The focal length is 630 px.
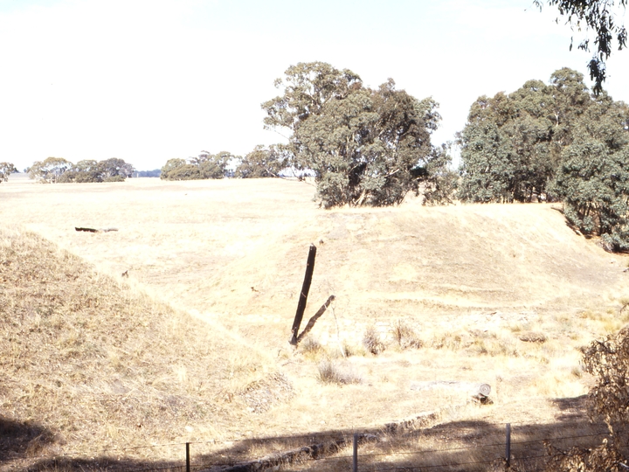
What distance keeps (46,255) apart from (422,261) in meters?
19.5

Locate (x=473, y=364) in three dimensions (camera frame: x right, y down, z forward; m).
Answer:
(6.38, 5.12, 24.97)

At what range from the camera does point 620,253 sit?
154 feet

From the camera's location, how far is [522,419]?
16155 mm

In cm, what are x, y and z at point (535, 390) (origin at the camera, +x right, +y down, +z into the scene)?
(720, 503, 2034)

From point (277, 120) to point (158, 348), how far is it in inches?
1606

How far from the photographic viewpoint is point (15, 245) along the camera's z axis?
23180mm

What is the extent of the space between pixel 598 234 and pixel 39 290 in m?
42.4

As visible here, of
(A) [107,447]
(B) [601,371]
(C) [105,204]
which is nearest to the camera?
(B) [601,371]

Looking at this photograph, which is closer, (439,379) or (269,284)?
(439,379)

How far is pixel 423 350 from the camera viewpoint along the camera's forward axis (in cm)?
2738

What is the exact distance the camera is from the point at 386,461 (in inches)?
529

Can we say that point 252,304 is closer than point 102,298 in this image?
No

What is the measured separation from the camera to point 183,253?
4571 cm

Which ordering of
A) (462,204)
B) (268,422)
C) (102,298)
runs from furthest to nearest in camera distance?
(462,204) → (102,298) → (268,422)

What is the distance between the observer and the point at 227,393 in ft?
62.6

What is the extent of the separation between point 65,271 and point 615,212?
3947 centimetres

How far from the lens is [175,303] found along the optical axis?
2543cm

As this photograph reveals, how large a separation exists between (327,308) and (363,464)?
17.6 m

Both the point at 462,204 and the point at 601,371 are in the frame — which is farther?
the point at 462,204

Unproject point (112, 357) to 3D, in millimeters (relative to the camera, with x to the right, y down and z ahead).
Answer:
(-5997, 3589, 18636)

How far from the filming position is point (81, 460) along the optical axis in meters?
13.7

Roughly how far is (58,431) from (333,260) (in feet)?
70.2
